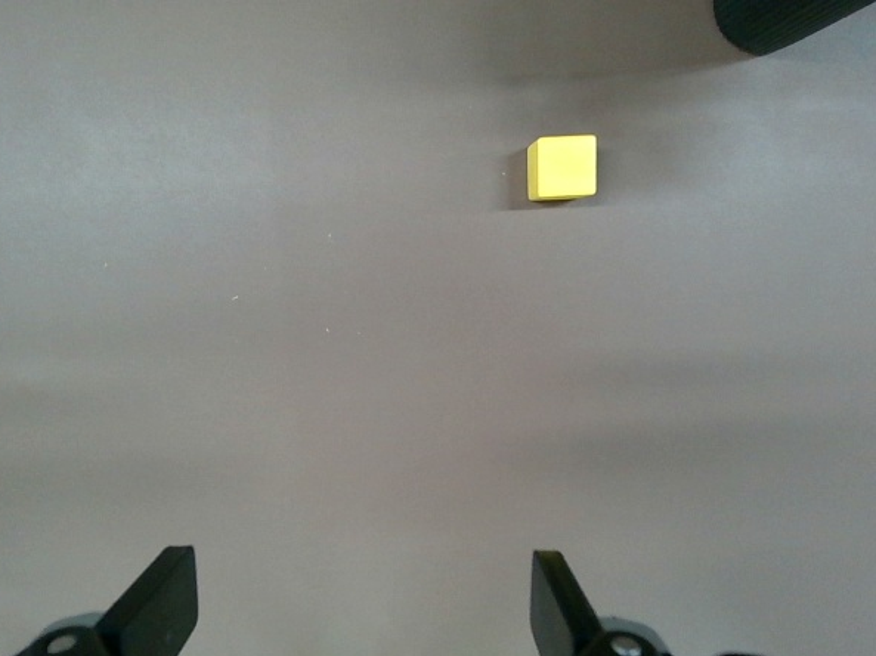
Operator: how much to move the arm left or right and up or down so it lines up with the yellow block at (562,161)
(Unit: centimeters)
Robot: Right: 14.6 centimeters / up: 18.7 centimeters
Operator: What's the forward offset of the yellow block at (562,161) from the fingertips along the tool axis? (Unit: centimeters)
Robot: ~34.3 centimeters
